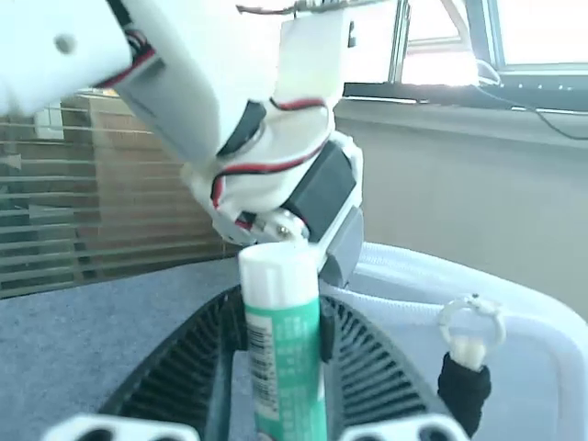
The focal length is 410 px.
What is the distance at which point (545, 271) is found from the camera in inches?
17.90

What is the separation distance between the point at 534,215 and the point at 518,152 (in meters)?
0.071

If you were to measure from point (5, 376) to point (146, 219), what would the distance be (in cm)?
34.5

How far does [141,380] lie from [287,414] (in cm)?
4.2

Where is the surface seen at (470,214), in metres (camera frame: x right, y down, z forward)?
(0.209, -0.008, 0.522)

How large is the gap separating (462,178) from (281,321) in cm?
47.2

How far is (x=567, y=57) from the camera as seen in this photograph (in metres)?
0.787

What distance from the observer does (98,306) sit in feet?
1.705

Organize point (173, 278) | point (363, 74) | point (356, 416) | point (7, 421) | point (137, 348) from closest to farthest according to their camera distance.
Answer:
point (356, 416)
point (7, 421)
point (137, 348)
point (173, 278)
point (363, 74)

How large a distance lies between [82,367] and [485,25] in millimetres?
969

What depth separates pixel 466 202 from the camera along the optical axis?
1.720ft

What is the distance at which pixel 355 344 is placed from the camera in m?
0.099

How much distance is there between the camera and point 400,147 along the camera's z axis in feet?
1.978

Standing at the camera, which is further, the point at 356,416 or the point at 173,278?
the point at 173,278

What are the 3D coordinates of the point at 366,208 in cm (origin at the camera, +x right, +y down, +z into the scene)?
(10.2, -2.1, 68.4)

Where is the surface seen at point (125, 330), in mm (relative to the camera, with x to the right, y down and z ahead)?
(-205, 125, 475)

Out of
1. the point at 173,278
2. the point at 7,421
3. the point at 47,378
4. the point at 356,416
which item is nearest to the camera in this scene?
the point at 356,416

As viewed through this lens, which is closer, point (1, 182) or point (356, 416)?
point (356, 416)

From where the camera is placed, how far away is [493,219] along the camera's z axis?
1.629 ft

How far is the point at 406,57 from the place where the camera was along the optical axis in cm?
84.3

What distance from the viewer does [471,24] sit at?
36.65 inches

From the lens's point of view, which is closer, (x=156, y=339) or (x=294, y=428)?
(x=294, y=428)

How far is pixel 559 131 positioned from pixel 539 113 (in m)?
0.027
